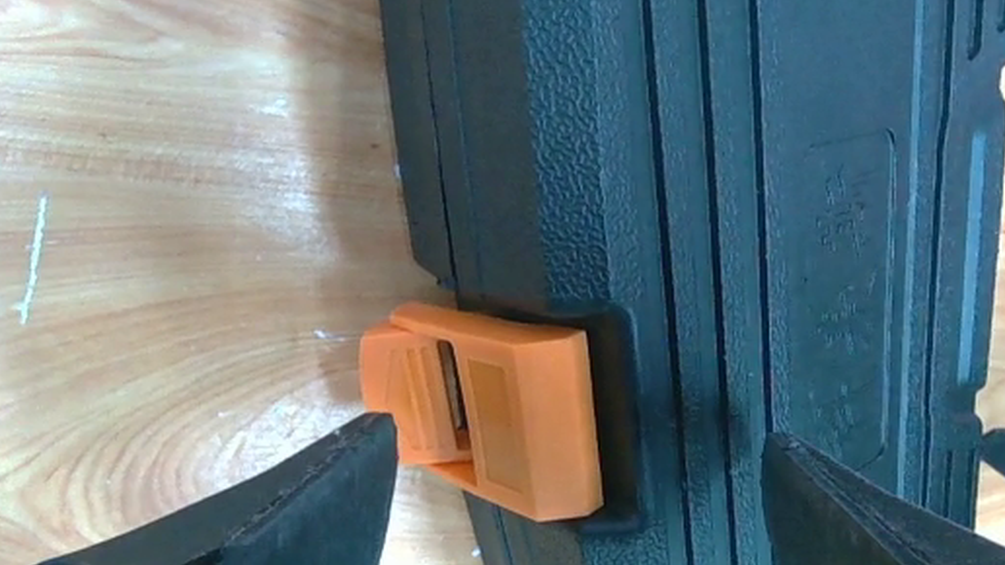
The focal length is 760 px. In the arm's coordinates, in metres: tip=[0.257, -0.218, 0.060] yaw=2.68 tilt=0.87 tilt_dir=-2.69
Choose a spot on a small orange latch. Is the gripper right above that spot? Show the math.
Small orange latch: pixel (499, 410)
Spot straight below the gripper: (574, 440)
Gap right in the picture ≈ -0.017 m
Gap up in the picture ≈ 0.009 m
Picture right, in the arm's axes = (cos(yaw), sin(yaw)) = (cos(2.68), sin(2.68)) = (-0.895, 0.445)
Picture up, in the arm's axes = (-sin(yaw), cos(yaw)) = (-0.445, -0.895)
Move = gap right × picture right + gap up × picture up = -0.017 × (-0.895, 0.445) + 0.009 × (-0.445, -0.895) = (0.011, -0.016) m
New position = tip + move = (0.257, -0.218) + (0.011, -0.016) = (0.268, -0.234) m
Distance to move = √(0.011² + (-0.016)²) = 0.019 m
Lined up (within 0.02 m)? 0.019 < 0.02, so yes
